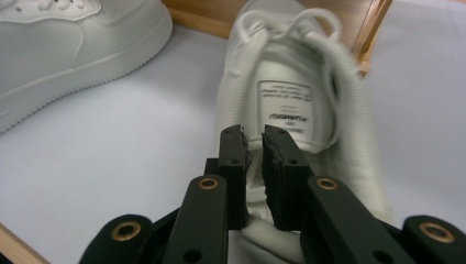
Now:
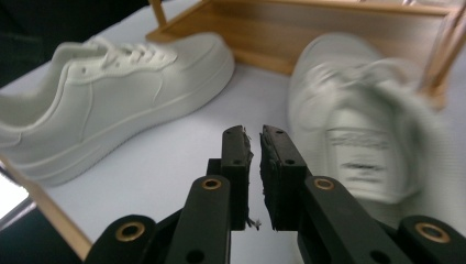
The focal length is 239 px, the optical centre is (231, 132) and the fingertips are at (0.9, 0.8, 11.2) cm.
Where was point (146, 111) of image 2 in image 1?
[67, 71]
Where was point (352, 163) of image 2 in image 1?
[280, 114]
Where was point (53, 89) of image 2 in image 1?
out of view
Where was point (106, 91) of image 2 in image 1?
[7, 42]
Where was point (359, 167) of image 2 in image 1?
[287, 118]
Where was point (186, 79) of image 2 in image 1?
[114, 36]
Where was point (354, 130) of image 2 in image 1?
[283, 83]
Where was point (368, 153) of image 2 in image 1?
[295, 105]
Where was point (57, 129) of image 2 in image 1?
out of view
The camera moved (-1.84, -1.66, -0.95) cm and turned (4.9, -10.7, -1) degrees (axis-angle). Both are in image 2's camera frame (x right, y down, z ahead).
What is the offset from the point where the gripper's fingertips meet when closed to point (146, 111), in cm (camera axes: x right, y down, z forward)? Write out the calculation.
In image 1: (67, 71)
Lens distortion: small, but there's too little parallax to triangulate reliably
Depth: about 27.5 cm
Right of the camera = (x - centre x) * depth / focal length = (146 - 231) * 27.5 / 239 = -9.8 cm
Down from the camera = (y - centre y) * depth / focal length = (111 - 132) * 27.5 / 239 = -2.4 cm
From the fingertips = (right, down, depth) - fingertips = (-9.8, -2.4, 27.5) - (0.9, 0.8, 11.2) = (-10.7, -3.2, 16.3) cm
Between the fingers? no
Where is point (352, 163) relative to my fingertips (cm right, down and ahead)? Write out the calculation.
In image 1: (280, 114)
Lens distortion: small
With the camera's turn undone = (280, 114) rotated by (-4.9, 10.7, 1) degrees = (329, 135)
Disparity in y = 135 - 163 = -28 px
Pixels from centre = 135 - 132 = 3 px
Depth = (focal length * move down - pixels from centre * move ahead) / disparity = (239 * (-1.66) - 3 * (-0.95)) / (-28) = (-396.74 - (-2.85)) / (-28) = -393.89 / (-28) = 14.1 cm
Right of the camera = (x - centre x) * depth / focal length = (352 - 231) * 14.1 / 239 = 7.1 cm
Down from the camera = (y - centre y) * depth / focal length = (163 - 132) * 14.1 / 239 = 1.8 cm
From the fingertips = (right, down, depth) - fingertips = (7.1, 1.8, 14.1) - (0.9, 0.8, 11.2) = (6.2, 1.0, 2.9) cm
Between the fingers? no
